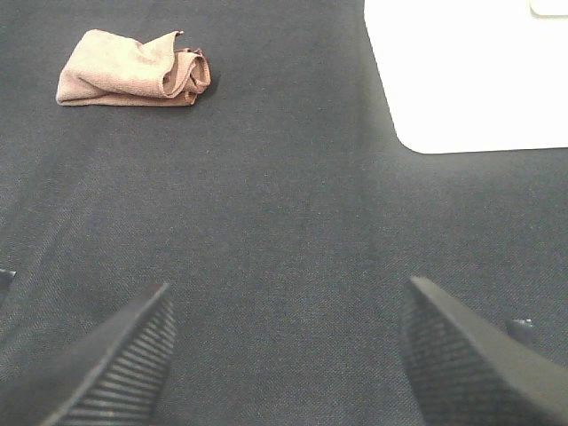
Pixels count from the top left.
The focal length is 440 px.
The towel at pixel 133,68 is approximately 3.3 inches in width.
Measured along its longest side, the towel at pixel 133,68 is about 6.6 inches.
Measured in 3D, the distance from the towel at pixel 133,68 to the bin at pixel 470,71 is 15.0 inches.
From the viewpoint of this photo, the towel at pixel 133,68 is 20.4 inches away.
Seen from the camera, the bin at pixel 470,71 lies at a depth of 19.4 inches.
